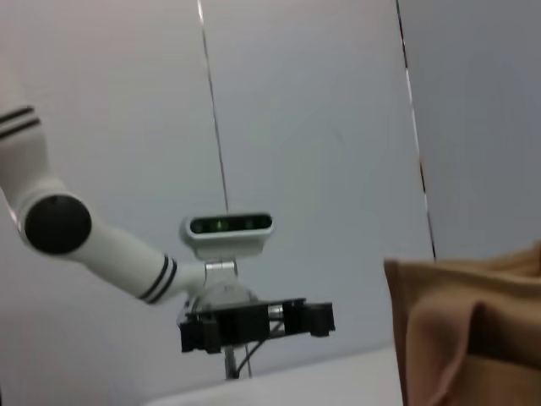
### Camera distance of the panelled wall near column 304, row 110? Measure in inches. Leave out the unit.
39.4

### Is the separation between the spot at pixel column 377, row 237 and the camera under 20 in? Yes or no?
No.

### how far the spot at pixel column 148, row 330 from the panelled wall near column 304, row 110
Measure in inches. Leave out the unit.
19.7

